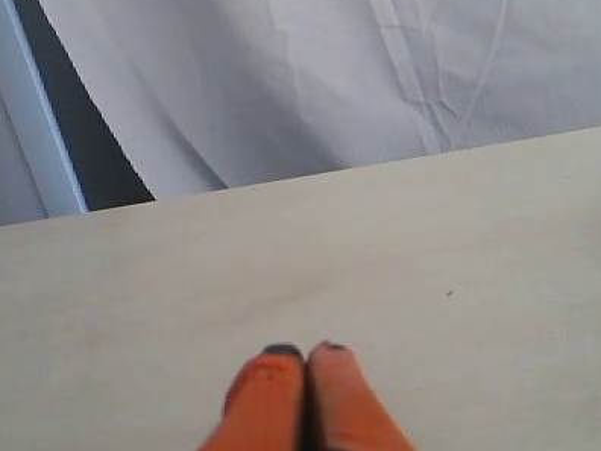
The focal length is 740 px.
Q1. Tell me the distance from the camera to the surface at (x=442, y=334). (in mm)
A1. 447 millimetres

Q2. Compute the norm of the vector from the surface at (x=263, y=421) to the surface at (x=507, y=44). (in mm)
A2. 735 millimetres

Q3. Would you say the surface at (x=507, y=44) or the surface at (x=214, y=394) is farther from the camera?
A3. The surface at (x=507, y=44)

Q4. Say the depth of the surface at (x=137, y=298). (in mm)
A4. 551 millimetres

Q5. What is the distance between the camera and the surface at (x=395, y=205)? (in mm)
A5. 605 millimetres

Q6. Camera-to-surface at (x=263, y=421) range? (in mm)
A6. 91 millimetres

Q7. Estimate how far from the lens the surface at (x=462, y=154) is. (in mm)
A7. 672 millimetres

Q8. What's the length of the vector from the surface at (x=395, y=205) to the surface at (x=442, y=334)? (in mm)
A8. 178 millimetres

